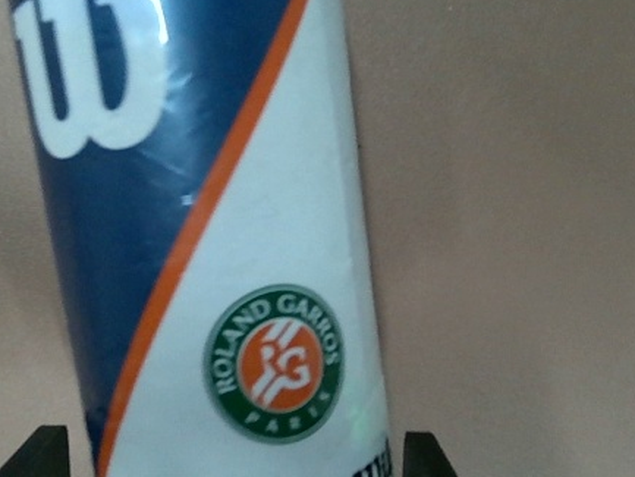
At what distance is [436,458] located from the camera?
13.6cm

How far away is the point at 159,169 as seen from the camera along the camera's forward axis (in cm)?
9.8

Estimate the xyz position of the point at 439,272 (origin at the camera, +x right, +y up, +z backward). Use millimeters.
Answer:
(39, -11, -186)

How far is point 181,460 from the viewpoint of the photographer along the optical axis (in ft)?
0.343

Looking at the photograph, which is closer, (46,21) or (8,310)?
(46,21)

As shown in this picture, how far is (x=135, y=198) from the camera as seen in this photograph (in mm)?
99

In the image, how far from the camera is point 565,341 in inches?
7.61

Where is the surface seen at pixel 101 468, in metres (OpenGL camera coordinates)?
(-0.044, -0.048, -0.113)

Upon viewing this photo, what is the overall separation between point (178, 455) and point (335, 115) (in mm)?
72

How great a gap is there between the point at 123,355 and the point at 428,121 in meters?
0.121

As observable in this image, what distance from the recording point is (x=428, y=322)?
187 mm

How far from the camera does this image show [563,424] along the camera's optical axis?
19.6cm

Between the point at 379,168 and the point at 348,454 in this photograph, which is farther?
the point at 379,168

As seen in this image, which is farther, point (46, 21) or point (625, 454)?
point (625, 454)

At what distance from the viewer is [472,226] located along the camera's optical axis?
0.612 feet

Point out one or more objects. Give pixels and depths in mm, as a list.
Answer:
- can [204,244]: 100 mm

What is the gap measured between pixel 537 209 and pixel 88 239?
0.142 meters

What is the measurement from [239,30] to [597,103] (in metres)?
0.136
